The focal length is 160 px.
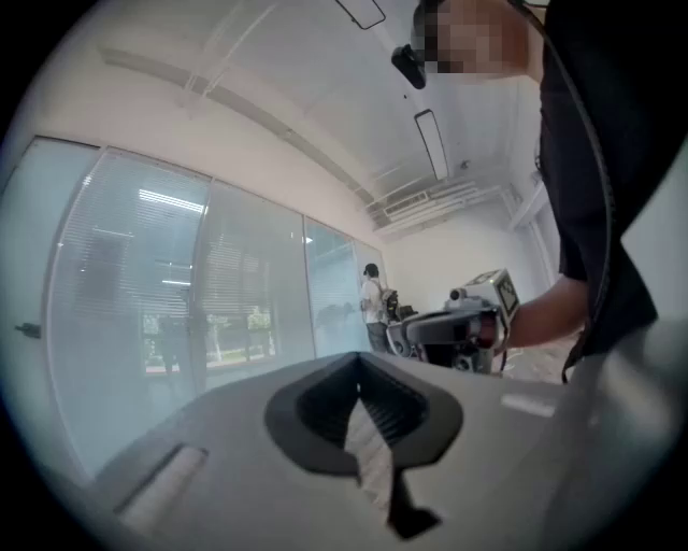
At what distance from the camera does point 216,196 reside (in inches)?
40.92

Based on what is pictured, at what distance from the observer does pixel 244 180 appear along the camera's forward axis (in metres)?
1.250

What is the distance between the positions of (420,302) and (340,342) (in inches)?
74.66

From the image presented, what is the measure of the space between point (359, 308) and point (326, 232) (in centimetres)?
110.9

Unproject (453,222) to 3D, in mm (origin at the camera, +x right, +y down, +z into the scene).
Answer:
(2023, -982, 2773)

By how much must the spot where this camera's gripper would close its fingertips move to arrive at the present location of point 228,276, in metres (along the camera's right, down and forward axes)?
(-0.888, -0.030, 0.925)

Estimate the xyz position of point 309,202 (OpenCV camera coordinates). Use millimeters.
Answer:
(-497, -878, 1920)

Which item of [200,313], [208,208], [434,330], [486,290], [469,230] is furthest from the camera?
[469,230]

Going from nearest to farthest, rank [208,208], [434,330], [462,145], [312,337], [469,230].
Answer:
1. [434,330]
2. [208,208]
3. [312,337]
4. [462,145]
5. [469,230]

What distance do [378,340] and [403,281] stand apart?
1.734m

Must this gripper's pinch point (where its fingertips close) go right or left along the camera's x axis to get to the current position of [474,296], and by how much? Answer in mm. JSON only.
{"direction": "right", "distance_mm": 177}

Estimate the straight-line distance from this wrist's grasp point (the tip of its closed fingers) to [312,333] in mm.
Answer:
1535

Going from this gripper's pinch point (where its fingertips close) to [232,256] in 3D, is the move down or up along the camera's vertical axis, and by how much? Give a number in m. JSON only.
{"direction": "up", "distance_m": 0.177}

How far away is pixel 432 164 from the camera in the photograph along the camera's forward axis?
1.668 metres

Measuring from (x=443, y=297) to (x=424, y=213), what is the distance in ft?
5.088

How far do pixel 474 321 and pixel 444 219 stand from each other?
340.2 centimetres

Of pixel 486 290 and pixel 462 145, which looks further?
pixel 462 145

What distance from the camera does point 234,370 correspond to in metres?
0.890

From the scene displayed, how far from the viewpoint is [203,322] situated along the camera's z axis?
0.825 meters

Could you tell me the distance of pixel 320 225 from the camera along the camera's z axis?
2005 mm

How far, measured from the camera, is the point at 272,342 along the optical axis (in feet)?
3.857

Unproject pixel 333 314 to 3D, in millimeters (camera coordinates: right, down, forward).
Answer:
(-168, 475, 1799)

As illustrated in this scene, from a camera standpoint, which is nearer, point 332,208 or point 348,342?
point 348,342

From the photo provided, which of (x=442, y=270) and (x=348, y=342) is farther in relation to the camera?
(x=442, y=270)

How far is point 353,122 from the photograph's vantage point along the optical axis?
1620 millimetres

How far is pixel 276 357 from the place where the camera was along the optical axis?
116.5 cm

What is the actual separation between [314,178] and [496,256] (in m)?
3.223
